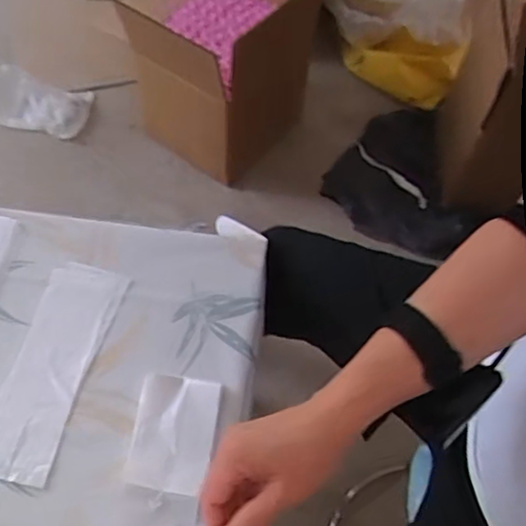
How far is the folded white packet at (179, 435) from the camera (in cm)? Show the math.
Edges: (185, 377), (160, 492)
True span ~ 12.2 cm
Span in pixels = sqrt((185 - 160)**2 + (492 - 377)**2) = 118 px
Focal length ~ 590 px
Distance from the camera = focal length * true span / span in pixels = 590 * 12.2 / 118 = 61.0 cm
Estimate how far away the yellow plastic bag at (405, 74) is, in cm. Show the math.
Edges: (342, 54), (456, 78)
True span ~ 28.4 cm
Span in pixels = sqrt((456 - 342)**2 + (78 - 54)**2) = 116 px
Distance from the camera = focal length * true span / span in pixels = 590 * 28.4 / 116 = 144.4 cm
